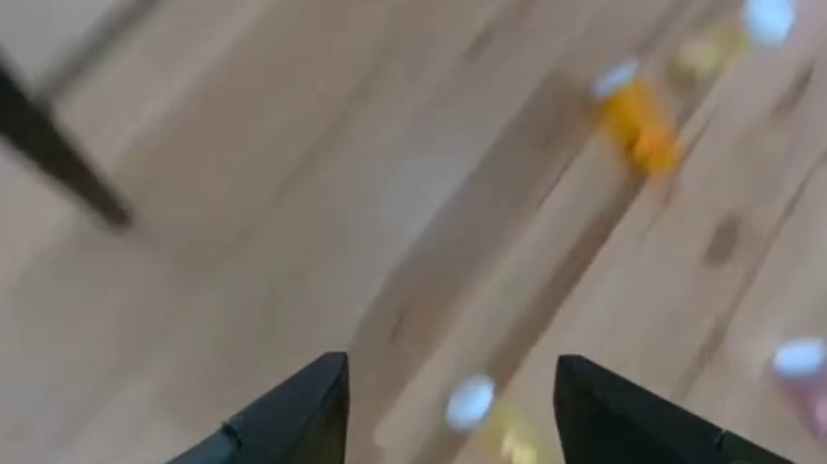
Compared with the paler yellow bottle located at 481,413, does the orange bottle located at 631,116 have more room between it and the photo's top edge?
No.

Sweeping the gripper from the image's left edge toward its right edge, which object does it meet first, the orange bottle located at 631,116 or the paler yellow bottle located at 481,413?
The paler yellow bottle.

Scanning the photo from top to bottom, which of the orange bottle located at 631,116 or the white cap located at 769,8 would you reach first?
The white cap.

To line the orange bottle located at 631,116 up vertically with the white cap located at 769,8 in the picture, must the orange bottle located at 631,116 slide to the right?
Yes.

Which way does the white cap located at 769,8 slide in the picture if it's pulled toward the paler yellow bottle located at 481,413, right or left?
Left.

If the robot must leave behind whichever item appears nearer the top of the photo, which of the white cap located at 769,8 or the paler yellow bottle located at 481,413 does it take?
The paler yellow bottle.

